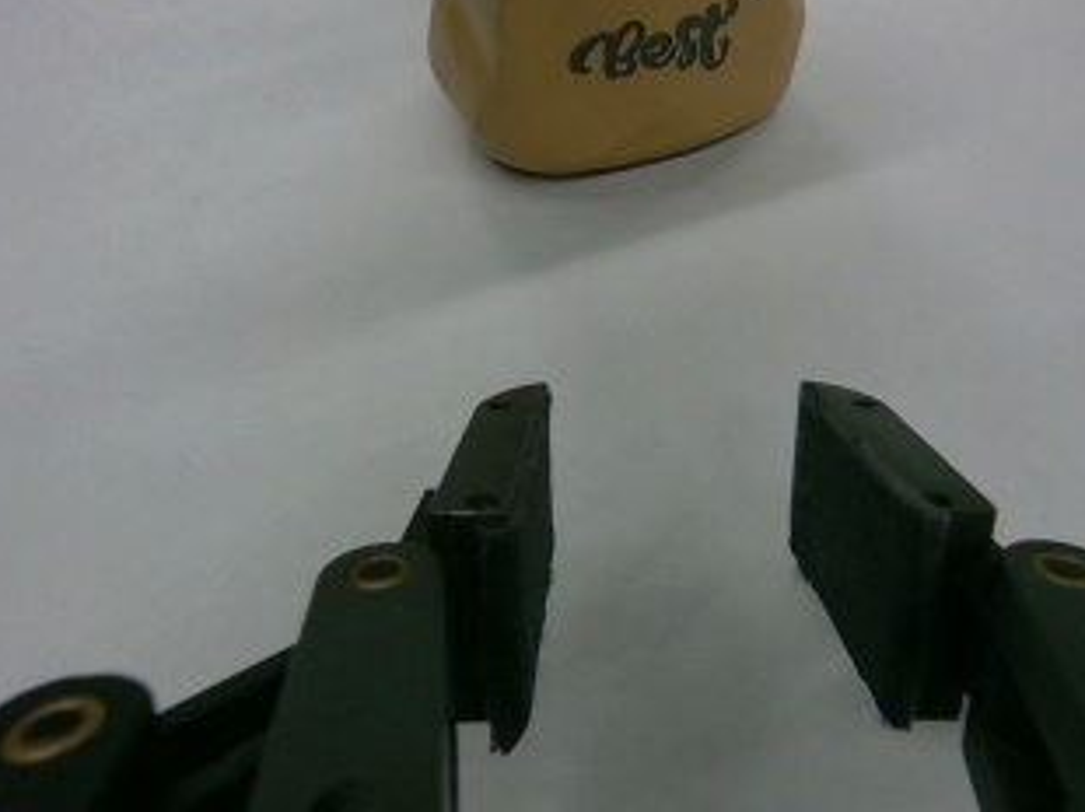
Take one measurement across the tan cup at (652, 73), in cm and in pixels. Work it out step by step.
Physical span ≈ 7.8 cm
Edge pixels: (435, 73), (789, 73)
Apparent span = 789 - 435 = 354 px
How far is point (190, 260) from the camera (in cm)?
17.0
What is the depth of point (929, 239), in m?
0.160
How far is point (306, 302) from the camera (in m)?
0.161
